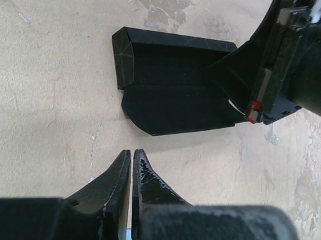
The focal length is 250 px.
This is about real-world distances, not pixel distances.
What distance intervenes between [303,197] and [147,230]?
0.466m

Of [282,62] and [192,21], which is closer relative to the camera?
[282,62]

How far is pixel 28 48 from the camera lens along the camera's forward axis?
7.34 inches

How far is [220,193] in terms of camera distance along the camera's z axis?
0.298 metres

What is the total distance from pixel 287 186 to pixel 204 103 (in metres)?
0.214

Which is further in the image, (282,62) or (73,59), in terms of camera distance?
(73,59)

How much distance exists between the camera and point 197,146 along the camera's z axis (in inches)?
11.20

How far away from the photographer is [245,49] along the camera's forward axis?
0.726 ft

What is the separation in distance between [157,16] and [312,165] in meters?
0.383

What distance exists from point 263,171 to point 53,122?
0.958 feet

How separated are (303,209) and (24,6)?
0.464 m

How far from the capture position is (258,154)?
359mm

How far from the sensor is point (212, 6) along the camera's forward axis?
345mm

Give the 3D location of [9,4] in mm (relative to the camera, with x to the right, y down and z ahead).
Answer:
(-116, -88, 182)

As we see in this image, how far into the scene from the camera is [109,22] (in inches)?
9.28

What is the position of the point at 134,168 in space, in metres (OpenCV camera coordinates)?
(-0.011, 0.021, 0.108)

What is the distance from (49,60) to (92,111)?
54 millimetres

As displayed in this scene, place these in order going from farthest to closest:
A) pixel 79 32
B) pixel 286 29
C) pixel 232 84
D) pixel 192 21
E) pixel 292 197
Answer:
pixel 292 197
pixel 192 21
pixel 232 84
pixel 79 32
pixel 286 29

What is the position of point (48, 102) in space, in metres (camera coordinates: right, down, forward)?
(-0.088, -0.014, 0.190)

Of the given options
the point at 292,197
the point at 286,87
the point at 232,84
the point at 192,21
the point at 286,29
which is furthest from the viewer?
the point at 292,197

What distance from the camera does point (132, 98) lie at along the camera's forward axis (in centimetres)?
23.1

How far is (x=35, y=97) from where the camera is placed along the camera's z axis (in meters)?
0.185
